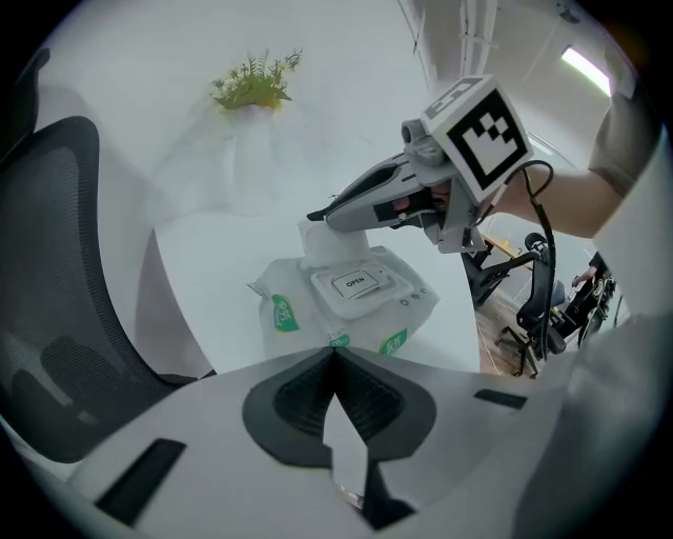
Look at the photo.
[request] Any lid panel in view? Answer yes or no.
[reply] yes
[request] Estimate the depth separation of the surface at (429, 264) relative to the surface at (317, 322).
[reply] 22.6 cm
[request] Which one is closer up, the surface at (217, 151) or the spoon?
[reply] no spoon in this image
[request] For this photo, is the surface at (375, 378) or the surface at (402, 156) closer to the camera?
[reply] the surface at (375, 378)
